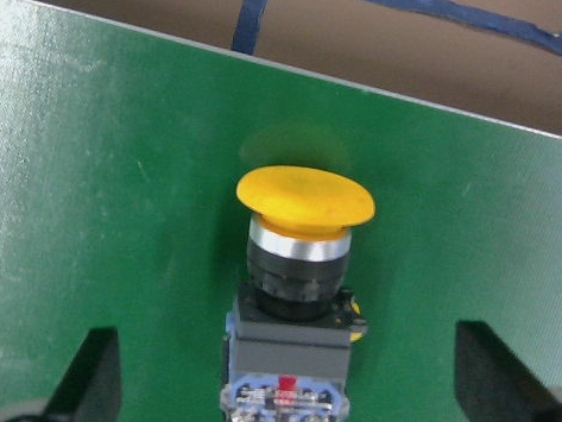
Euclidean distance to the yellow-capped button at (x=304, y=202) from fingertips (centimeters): 4.0
